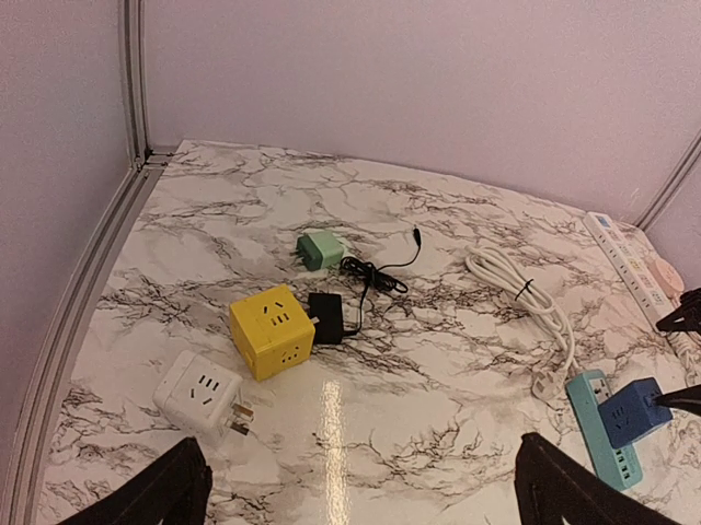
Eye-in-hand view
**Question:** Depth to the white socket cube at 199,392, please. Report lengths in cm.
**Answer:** Depth: 25.8 cm.

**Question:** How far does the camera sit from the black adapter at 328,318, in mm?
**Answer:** It's roughly 374 mm from the lens.

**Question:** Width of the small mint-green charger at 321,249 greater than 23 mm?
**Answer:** yes

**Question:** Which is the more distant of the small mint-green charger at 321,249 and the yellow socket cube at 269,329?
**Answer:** It would be the small mint-green charger.

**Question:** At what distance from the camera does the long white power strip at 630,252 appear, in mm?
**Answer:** The camera is 625 mm from the long white power strip at 630,252.

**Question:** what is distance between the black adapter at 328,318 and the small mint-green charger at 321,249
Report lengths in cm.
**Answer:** About 9.3 cm, straight-line.

